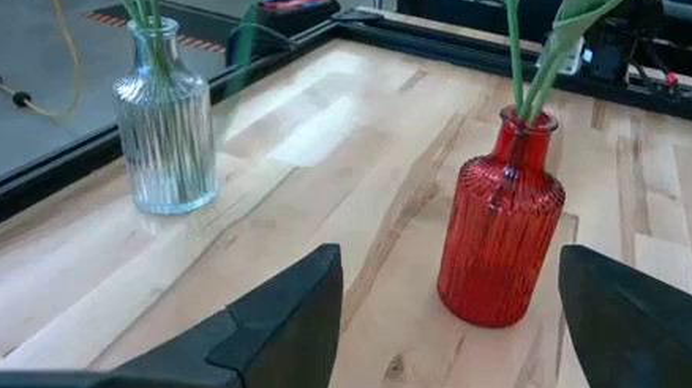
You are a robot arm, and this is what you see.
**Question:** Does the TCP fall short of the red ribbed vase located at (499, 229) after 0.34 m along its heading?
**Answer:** No

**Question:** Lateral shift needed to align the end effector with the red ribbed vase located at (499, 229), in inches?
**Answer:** 1.5 to the right

